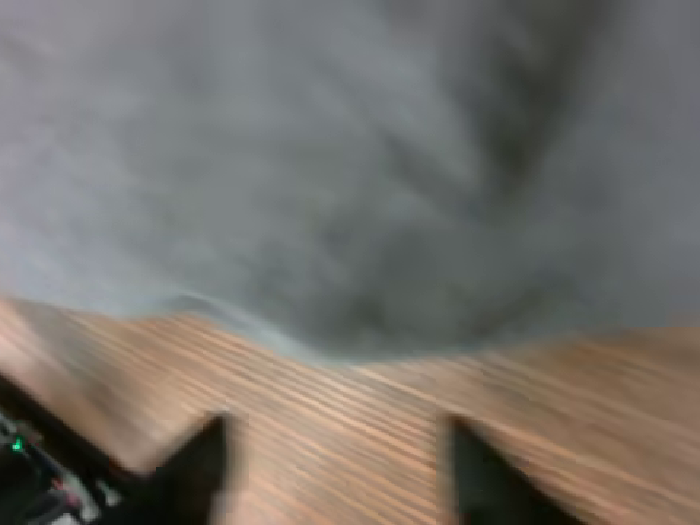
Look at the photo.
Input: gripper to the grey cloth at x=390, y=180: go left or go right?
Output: right
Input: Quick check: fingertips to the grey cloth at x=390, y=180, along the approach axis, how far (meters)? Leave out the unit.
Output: 0.027
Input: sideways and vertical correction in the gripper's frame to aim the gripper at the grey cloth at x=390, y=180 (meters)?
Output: right by 0.011, up by 0.045
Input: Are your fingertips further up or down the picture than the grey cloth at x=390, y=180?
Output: down
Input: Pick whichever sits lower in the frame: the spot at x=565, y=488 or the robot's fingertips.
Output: the spot at x=565, y=488
